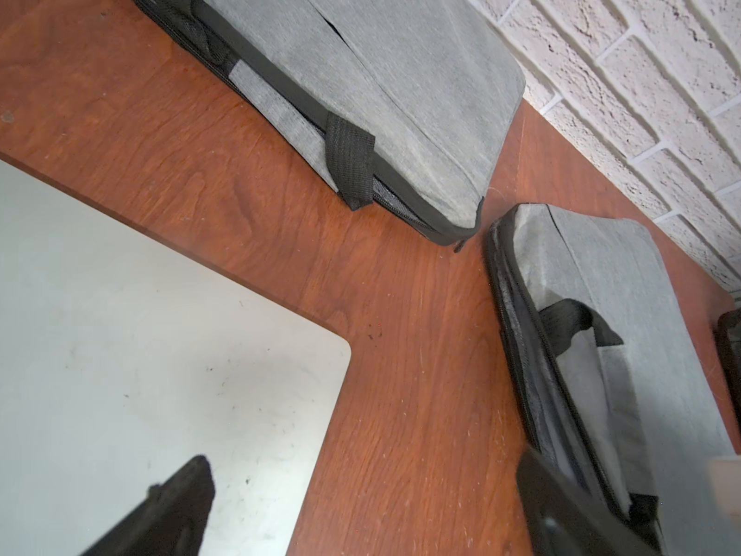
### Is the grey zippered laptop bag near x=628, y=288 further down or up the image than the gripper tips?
up

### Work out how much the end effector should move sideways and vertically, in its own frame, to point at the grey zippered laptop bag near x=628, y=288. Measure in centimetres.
28.6 centimetres right, then 7.2 centimetres down

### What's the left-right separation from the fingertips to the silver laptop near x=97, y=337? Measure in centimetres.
13.3 centimetres left

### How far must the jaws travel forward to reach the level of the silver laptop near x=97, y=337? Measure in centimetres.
6.3 centimetres

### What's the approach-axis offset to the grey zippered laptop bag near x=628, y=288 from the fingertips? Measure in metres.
0.240 metres

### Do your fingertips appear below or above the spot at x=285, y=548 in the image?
above

